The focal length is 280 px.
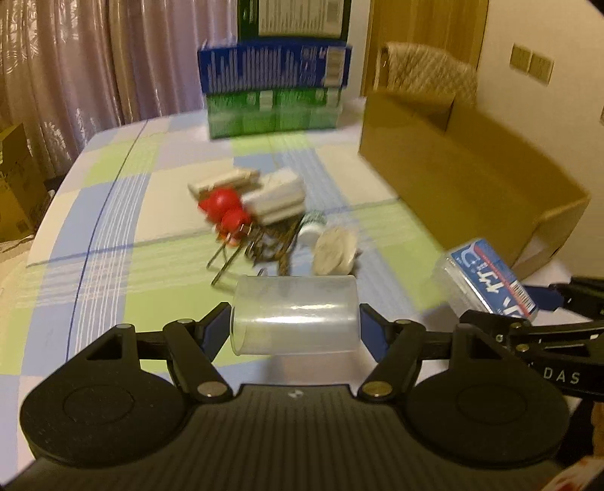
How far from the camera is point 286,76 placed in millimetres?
450

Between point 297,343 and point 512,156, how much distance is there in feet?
1.528

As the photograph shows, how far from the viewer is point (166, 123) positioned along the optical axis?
1.891ft

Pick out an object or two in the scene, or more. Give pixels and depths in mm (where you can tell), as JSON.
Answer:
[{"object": "wire rack", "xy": [234, 253]}, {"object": "pale round plug", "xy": [334, 247], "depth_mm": 274}, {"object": "blue floss-pick case", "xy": [487, 280], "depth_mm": 163}, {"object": "translucent plastic cup", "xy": [295, 314], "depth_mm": 142}, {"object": "white block", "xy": [278, 198], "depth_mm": 305}, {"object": "checked desk", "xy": [113, 234], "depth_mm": 325}]

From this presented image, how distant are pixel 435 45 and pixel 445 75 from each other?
107 mm

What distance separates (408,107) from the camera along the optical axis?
0.430 metres

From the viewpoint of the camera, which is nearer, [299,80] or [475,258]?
[475,258]

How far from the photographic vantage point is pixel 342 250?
269mm

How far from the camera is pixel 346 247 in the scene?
27.2 centimetres

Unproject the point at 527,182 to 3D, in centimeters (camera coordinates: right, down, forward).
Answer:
(37.9, -9.5, 34.1)

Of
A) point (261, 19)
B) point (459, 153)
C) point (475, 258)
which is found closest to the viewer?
point (475, 258)

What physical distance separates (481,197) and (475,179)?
0.76 inches

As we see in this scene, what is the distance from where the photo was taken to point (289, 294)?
15.0 cm

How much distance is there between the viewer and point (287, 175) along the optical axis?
400mm

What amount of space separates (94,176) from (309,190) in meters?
0.402

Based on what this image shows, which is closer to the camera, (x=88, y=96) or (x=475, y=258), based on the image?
(x=475, y=258)

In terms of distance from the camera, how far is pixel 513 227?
0.683 ft

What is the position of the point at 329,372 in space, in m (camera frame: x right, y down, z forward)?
(0.028, 0.113, 0.220)
